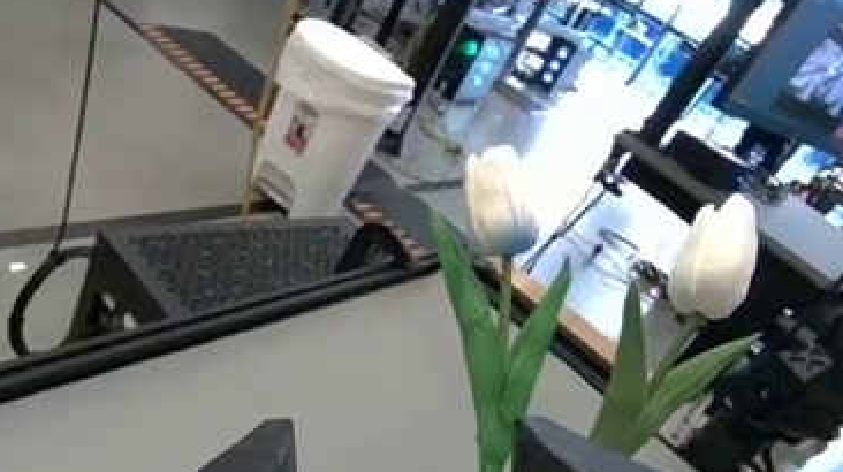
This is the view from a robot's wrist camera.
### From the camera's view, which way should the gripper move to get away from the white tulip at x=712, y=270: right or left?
Left.

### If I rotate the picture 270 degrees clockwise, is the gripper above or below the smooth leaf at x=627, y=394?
Below.

